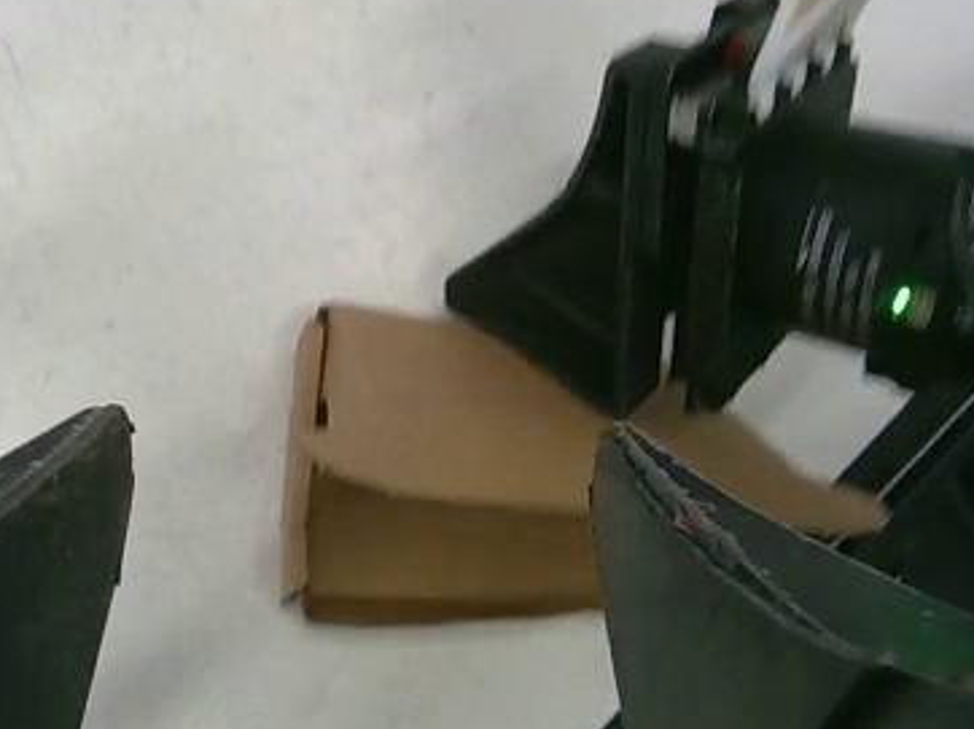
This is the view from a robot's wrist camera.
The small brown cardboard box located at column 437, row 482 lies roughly 102 mm from the fingertips.
